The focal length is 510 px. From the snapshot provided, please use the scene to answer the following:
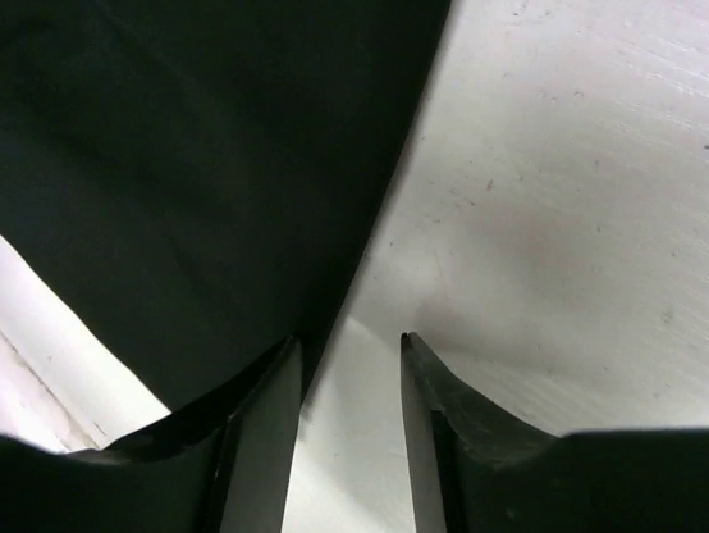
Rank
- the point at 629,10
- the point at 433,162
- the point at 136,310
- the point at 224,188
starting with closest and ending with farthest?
the point at 629,10 < the point at 433,162 < the point at 224,188 < the point at 136,310

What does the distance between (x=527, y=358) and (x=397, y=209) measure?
53 mm

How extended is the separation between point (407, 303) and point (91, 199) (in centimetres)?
15.5

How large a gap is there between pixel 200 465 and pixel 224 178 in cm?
12.4

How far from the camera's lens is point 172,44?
0.168m

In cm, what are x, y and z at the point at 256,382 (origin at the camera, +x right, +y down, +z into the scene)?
(-2.0, 2.4, 10.5)

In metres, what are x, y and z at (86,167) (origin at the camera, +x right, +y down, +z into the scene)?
(-0.115, -0.042, 0.219)

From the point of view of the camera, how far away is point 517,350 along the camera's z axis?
132 mm

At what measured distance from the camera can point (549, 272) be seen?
0.401 feet

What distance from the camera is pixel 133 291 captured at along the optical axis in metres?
0.226

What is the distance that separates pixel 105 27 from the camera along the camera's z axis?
188 mm

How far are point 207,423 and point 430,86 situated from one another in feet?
0.310

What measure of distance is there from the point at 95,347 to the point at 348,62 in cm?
22.2

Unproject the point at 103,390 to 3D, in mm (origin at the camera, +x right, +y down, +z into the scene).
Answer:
(-142, 70, 286)

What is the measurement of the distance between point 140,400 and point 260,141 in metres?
0.172

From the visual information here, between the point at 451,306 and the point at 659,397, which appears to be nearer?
the point at 659,397

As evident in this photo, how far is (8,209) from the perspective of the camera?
27.2 centimetres

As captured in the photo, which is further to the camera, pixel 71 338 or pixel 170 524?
pixel 71 338

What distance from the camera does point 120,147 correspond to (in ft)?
0.668

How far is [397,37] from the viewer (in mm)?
129

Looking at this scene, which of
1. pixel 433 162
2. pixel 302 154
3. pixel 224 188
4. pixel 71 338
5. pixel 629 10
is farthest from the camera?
pixel 71 338

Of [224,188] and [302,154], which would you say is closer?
[302,154]

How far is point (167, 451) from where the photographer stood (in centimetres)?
6.8
